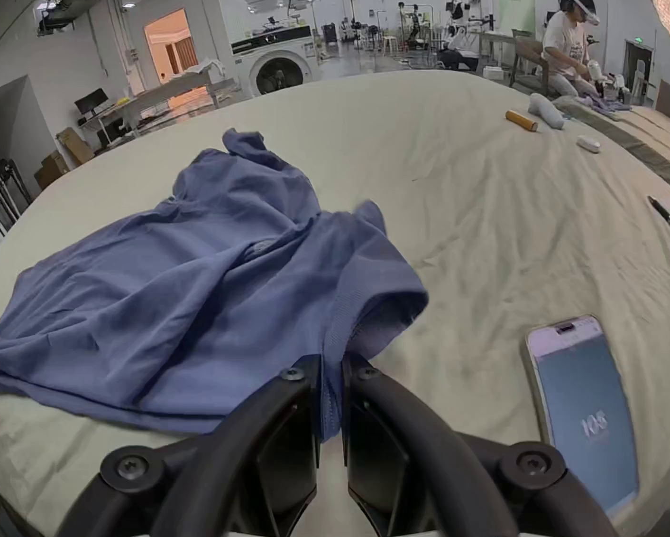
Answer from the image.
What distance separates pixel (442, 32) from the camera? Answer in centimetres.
465.2 centimetres.
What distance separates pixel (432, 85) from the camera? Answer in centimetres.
61.8 centimetres.
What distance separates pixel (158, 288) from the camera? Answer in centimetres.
15.3 centimetres.
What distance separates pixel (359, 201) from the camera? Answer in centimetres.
28.4 centimetres.
